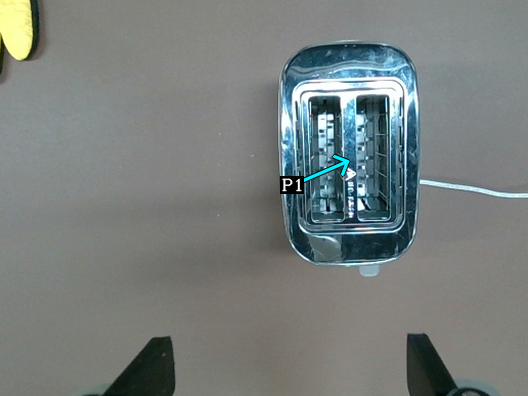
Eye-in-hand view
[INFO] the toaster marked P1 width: 15 centimetres
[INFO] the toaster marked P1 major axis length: 24 centimetres
